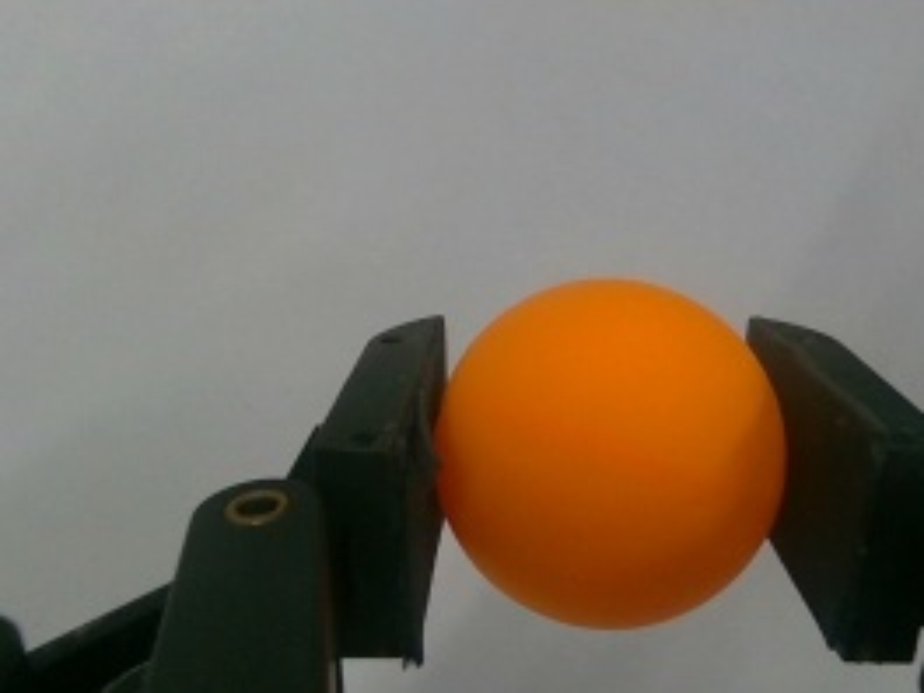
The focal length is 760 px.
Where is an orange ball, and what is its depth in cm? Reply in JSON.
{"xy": [607, 428], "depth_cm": 8.1}
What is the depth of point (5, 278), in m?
0.18
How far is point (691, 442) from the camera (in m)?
0.08
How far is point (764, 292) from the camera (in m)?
0.23
